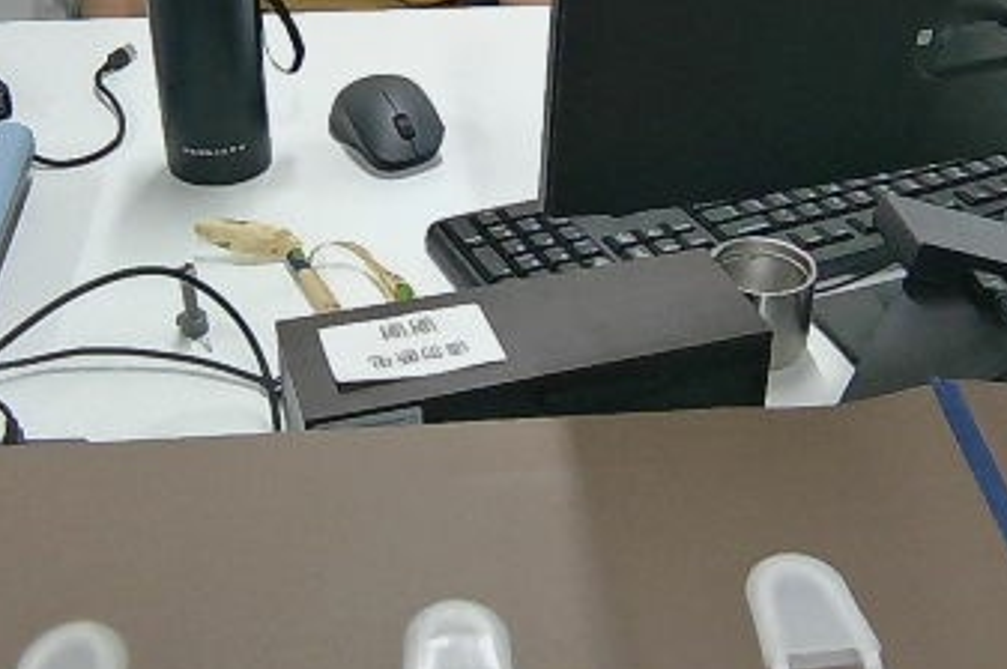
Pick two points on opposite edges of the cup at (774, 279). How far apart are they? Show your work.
Actual size ≈ 6.3 cm
Edge pixels: (752, 237), (806, 340)
Size in pixels = √((806 − 752)² + (340 − 237)²) = 116 px
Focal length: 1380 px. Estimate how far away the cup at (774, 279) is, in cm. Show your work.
Depth = focal length × actual size ÷ size in pixels = 1380 × 6.3 ÷ 116 = 74.9 cm
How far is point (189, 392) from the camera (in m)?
0.73
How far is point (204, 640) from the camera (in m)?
0.45
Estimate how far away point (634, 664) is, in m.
0.44
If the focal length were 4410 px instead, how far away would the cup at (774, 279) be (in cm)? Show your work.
Depth = focal length × actual size ÷ size in pixels = 4410 × 6.3 ÷ 116 = 239.5 cm
